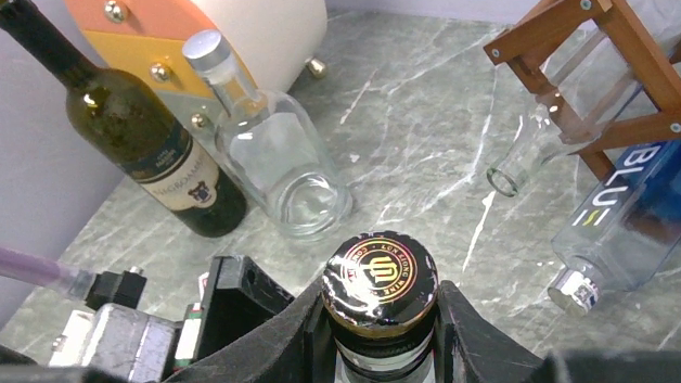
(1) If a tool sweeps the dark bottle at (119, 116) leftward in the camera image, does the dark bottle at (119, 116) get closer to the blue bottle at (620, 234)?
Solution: No
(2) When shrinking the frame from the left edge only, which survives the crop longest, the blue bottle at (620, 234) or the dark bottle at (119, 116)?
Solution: The blue bottle
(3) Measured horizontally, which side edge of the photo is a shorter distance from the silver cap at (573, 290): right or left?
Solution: Right
